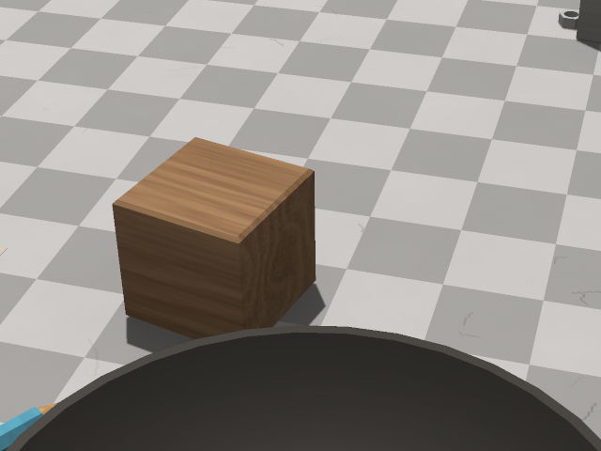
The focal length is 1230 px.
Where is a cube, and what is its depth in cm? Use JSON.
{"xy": [216, 241], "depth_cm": 34.9}
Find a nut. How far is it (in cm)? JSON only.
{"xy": [568, 19], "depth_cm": 55.5}
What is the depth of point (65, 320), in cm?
38.7
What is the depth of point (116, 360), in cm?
37.0
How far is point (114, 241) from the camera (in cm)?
42.3
